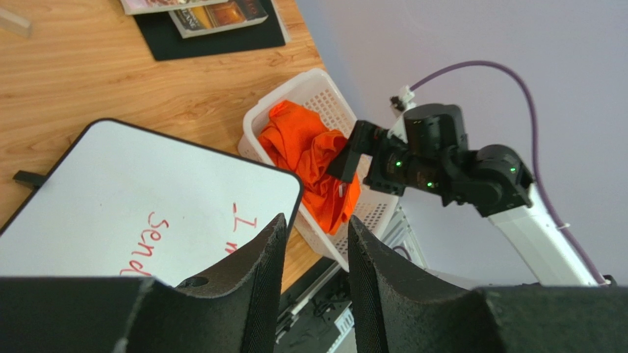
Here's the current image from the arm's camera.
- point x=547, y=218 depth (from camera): 39 centimetres
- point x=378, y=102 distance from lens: 83 centimetres
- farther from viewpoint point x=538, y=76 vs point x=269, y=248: point x=538, y=76
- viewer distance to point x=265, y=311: 8 centimetres
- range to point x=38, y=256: 34 centimetres
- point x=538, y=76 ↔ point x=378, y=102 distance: 35 centimetres
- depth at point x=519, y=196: 37 centimetres
